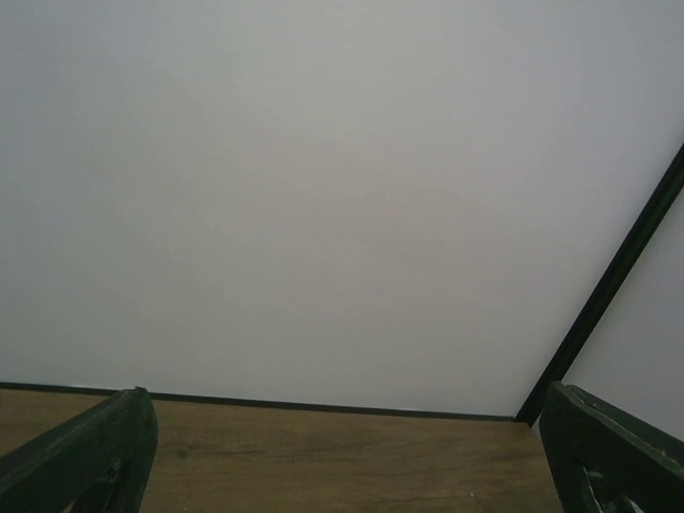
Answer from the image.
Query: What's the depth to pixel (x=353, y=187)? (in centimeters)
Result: 58.6
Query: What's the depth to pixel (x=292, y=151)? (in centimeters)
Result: 53.3
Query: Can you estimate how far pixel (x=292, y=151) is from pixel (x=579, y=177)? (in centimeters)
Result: 52.3
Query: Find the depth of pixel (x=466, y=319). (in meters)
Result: 0.780
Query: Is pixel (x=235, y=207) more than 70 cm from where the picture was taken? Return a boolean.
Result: False
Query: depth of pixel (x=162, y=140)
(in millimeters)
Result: 475
